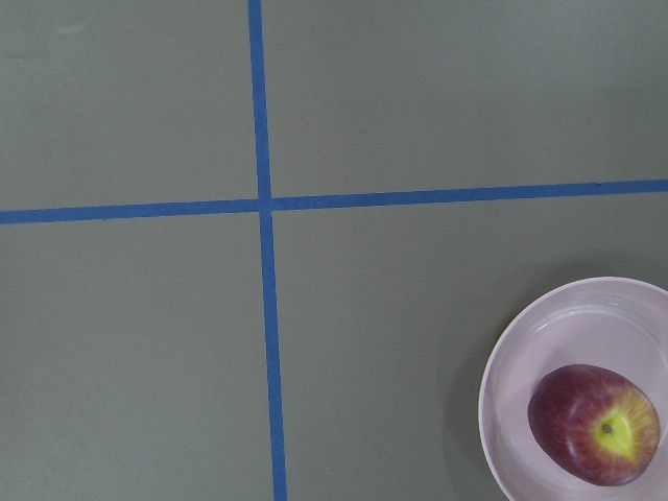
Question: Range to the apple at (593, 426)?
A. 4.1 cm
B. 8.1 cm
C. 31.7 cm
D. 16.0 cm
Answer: C

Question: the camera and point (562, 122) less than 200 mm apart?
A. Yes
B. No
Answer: B

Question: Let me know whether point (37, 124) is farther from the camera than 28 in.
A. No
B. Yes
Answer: A

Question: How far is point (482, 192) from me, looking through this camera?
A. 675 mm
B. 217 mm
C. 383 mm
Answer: C

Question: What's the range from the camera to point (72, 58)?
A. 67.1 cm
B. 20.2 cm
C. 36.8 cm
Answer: C

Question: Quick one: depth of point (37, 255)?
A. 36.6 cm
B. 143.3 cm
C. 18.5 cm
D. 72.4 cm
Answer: A

